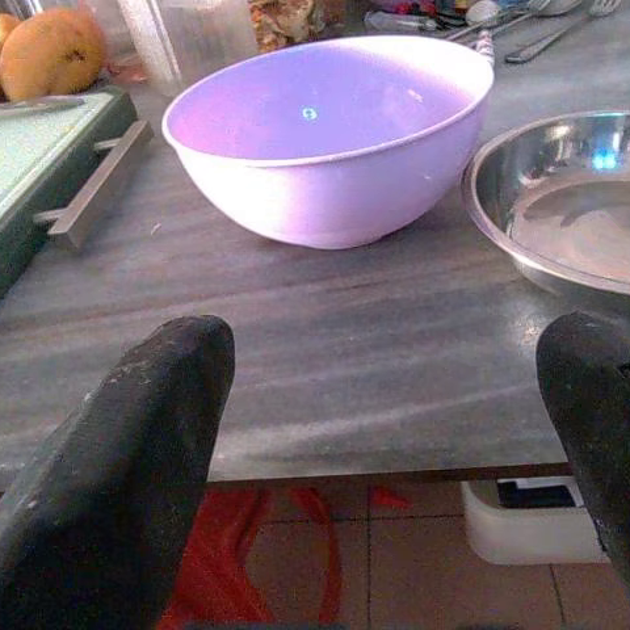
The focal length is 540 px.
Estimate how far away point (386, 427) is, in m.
0.169
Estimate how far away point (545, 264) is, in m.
0.172
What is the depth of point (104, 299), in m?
0.237
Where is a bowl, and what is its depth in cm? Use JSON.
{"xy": [326, 133], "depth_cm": 27.5}
